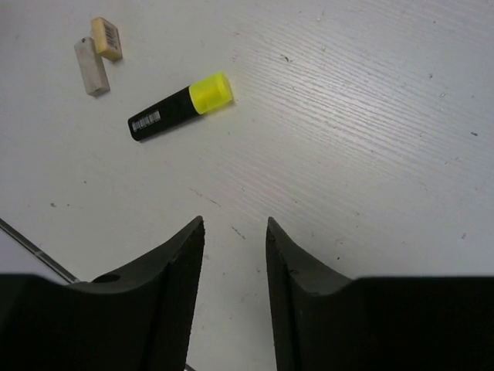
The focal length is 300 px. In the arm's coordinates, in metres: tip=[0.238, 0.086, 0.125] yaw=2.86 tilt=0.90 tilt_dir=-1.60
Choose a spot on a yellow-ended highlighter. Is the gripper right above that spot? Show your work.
Yellow-ended highlighter: pixel (208, 94)
Going straight down, the gripper lands at: (280, 207)
Gap right in the picture ≈ -0.059 m
Gap up in the picture ≈ 0.094 m
Picture right, in the arm's axes = (cos(yaw), sin(yaw)) = (cos(2.86), sin(2.86)) = (-0.961, 0.278)
Picture up, in the arm's axes = (-sin(yaw), cos(yaw)) = (-0.278, -0.961)
Move = gap right × picture right + gap up × picture up = -0.059 × (-0.961, 0.278) + 0.094 × (-0.278, -0.961) = (0.031, -0.107) m
New position = tip + move = (0.238, 0.086) + (0.031, -0.107) = (0.269, -0.021) m
Distance to move = √(0.031² + (-0.107)²) = 0.111 m
Lined up (within 0.02 m)? 0.111 ≥ 0.02, so no
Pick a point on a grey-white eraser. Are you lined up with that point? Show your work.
Grey-white eraser: pixel (95, 79)
Going straight down, the gripper lands at: (280, 207)
Gap right in the picture ≈ -0.183 m
Gap up in the picture ≈ 0.122 m
Picture right, in the arm's axes = (cos(yaw), sin(yaw)) = (cos(2.86), sin(2.86)) = (-0.961, 0.278)
Picture up, in the arm's axes = (-sin(yaw), cos(yaw)) = (-0.278, -0.961)
Move = gap right × picture right + gap up × picture up = -0.183 × (-0.961, 0.278) + 0.122 × (-0.278, -0.961) = (0.142, -0.168) m
New position = tip + move = (0.238, 0.086) + (0.142, -0.168) = (0.380, -0.082) m
Distance to move = √(0.142² + (-0.168)²) = 0.220 m
Lined up (within 0.02 m)? 0.220 ≥ 0.02, so no
